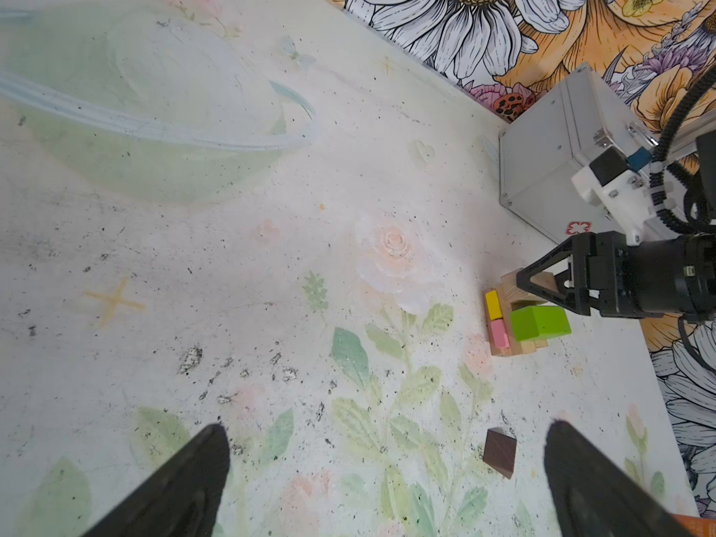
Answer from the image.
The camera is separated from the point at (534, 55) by 21.1 in.
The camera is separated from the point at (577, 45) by 20.2 in.
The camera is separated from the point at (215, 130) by 12.4 in.
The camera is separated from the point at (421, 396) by 12.9 in.
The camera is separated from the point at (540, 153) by 18.3 in.
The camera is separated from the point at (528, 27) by 19.6 in.
